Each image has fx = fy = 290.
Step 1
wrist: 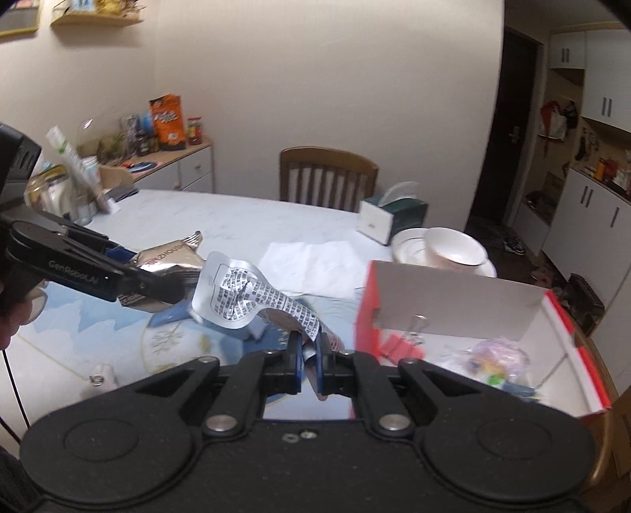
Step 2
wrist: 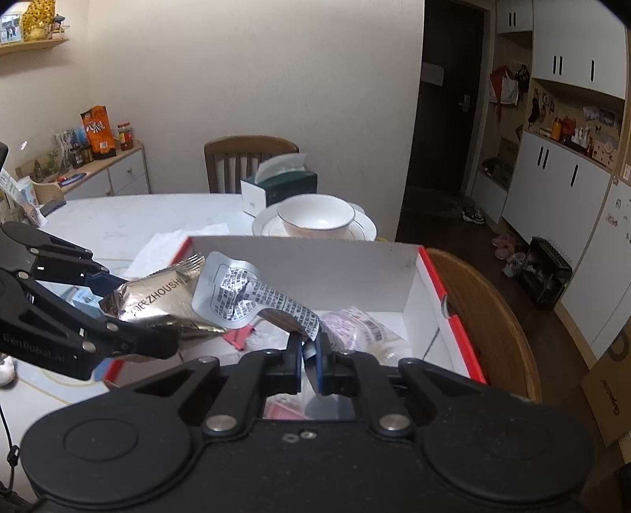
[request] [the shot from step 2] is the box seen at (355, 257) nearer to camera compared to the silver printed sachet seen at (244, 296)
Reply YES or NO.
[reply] NO.
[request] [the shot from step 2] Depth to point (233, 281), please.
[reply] Somewhere near 0.154 metres.
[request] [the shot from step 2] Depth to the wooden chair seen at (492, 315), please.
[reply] The camera is 0.370 metres from the wooden chair seen at (492, 315).
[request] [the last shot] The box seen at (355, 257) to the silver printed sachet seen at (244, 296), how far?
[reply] About 0.216 metres.
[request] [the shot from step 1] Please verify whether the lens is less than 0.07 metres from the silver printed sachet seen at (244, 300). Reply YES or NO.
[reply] NO.
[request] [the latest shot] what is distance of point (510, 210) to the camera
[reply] That's 2.016 metres.
